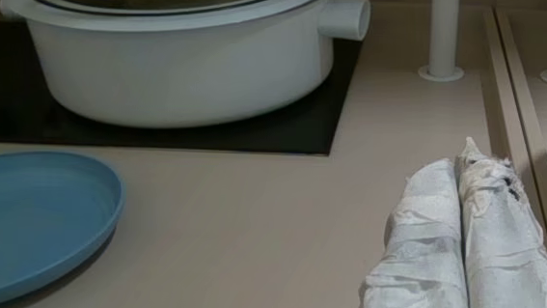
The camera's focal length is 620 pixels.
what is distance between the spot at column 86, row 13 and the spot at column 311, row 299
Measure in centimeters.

32.6 centimeters

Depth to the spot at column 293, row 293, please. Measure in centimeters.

35.7 centimeters

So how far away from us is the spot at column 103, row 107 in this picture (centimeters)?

56.8 centimeters

